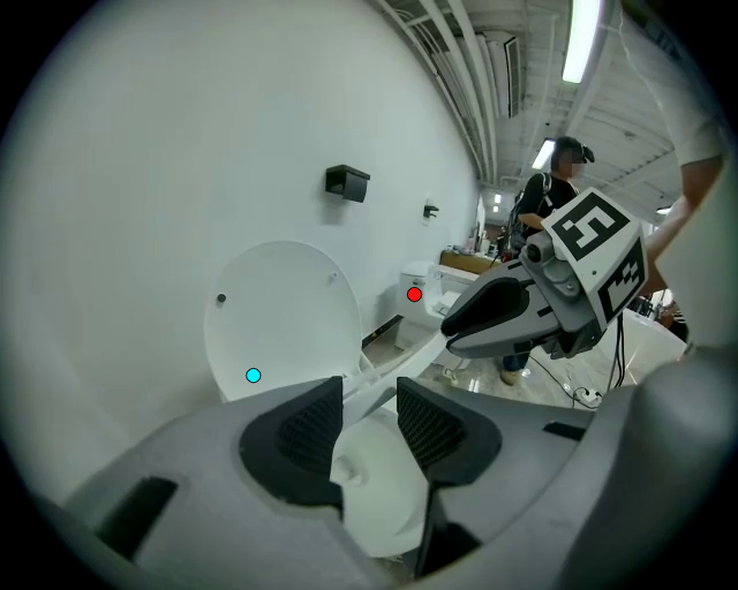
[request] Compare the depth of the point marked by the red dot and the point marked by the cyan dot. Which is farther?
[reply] the point marked by the red dot
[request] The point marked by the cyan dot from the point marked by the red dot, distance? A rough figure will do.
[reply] approx. 97 cm
